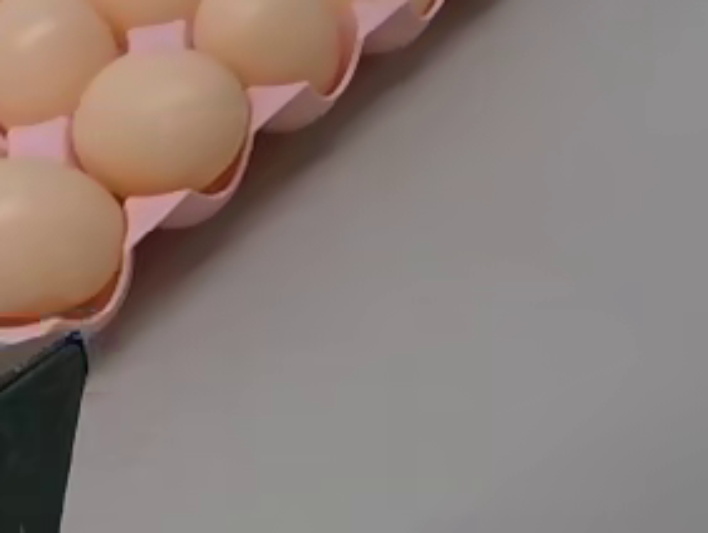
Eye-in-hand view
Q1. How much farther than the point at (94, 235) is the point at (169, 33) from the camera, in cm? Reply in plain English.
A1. 5.2 cm.

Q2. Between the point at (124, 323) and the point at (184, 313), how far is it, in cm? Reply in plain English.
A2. Roughly 1.6 cm.

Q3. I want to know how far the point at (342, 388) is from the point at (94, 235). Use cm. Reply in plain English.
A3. My estimate is 7.5 cm.

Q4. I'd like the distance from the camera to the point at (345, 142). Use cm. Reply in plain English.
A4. About 29.0 cm.

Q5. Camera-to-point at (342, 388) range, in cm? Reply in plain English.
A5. Its depth is about 23.3 cm.

